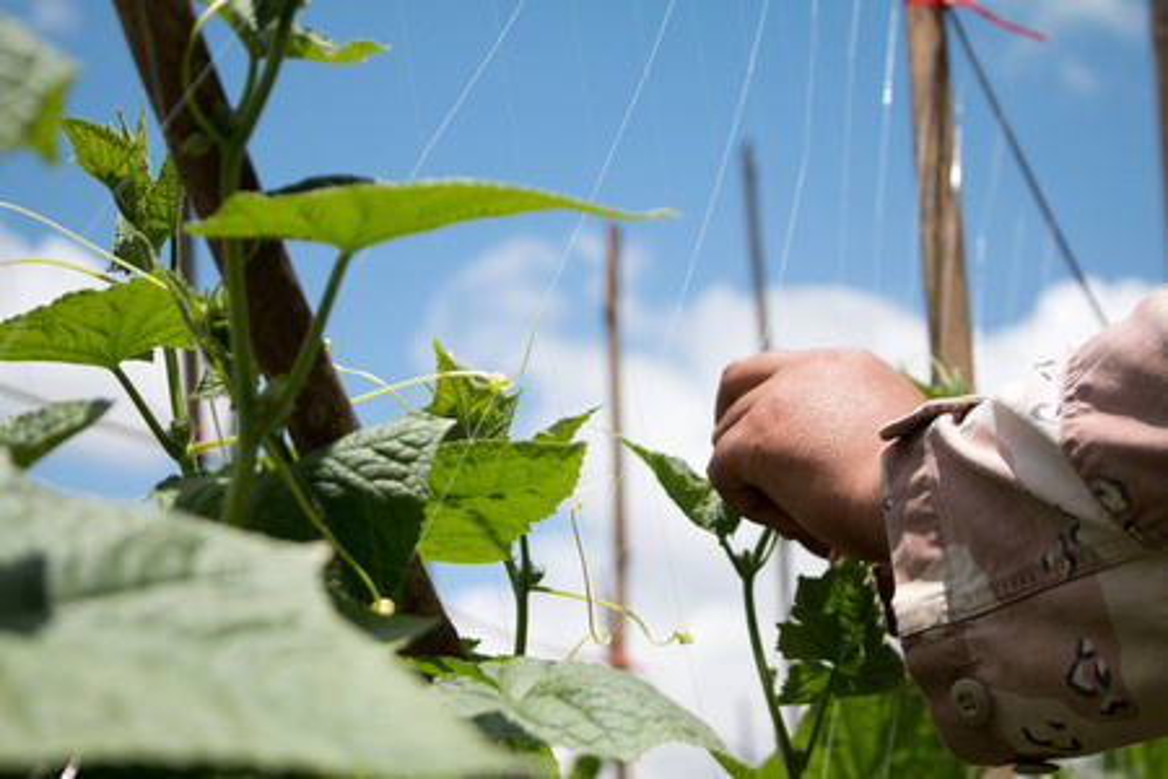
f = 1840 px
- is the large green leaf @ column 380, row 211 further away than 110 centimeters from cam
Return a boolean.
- false
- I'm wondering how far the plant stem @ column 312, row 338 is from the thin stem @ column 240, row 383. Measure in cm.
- 2.5 centimeters
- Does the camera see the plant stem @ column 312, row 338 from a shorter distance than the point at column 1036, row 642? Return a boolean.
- true
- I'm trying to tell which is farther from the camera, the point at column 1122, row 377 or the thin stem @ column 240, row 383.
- the point at column 1122, row 377
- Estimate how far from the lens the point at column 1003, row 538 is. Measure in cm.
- 78.5 centimeters
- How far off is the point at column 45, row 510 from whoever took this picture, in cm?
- 43.7 centimeters
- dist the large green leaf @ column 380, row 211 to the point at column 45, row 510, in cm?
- 14.2 centimeters
